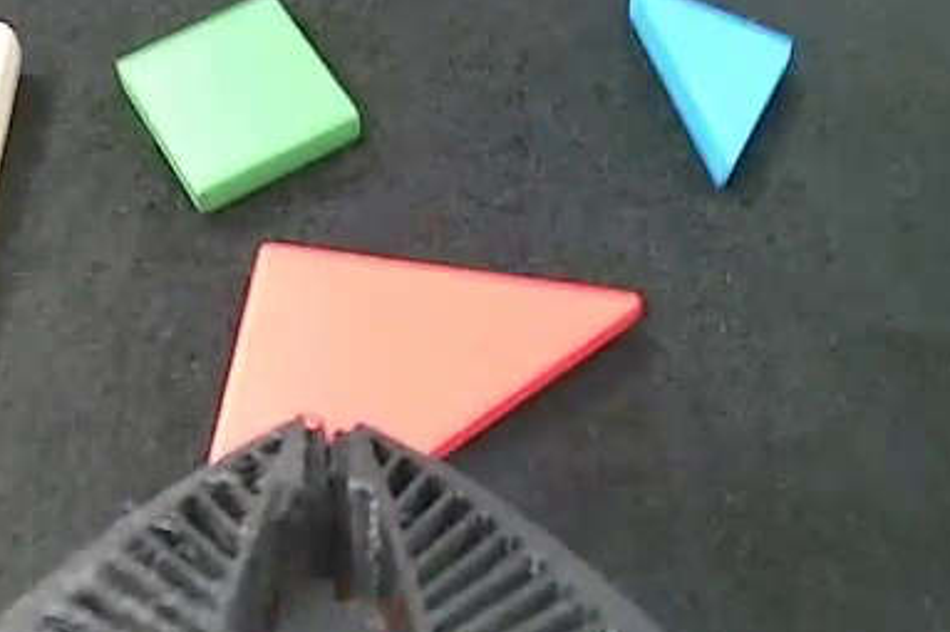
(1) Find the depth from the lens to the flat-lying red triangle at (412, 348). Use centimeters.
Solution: 19 cm
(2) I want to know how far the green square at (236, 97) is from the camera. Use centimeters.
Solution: 21 cm
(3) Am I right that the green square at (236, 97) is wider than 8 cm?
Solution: No
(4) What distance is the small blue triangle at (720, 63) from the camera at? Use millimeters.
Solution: 213 mm
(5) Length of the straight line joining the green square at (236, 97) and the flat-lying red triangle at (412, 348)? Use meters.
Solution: 0.06 m
